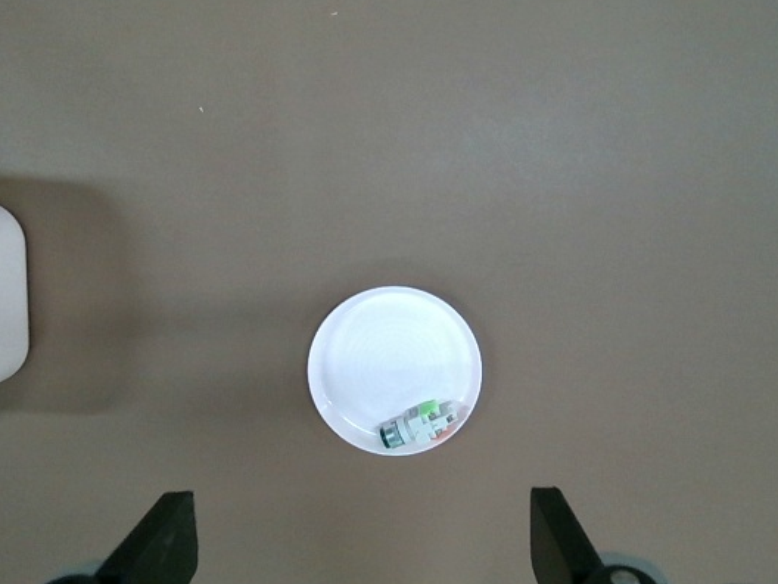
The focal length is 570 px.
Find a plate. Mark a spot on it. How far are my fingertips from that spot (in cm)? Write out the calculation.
Where the fingertips would meet: pixel (363, 500), depth ~ 16.4 cm
Plate: pixel (392, 350), depth ~ 61.5 cm
Ahead = object depth - fingertip depth = 61.5 - 16.4 = 45.1 cm
Right of the fingertips ~ 0.2 cm
Down from the fingertips ~ 0.2 cm
Distance = sqrt(ahead**2 + right**2 + down**2) = sqrt(45.1**2 + 0.2**2 + 0.2**2) = 45.1 cm
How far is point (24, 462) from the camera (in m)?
0.645
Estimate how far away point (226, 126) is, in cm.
59.0
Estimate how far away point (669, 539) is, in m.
0.641
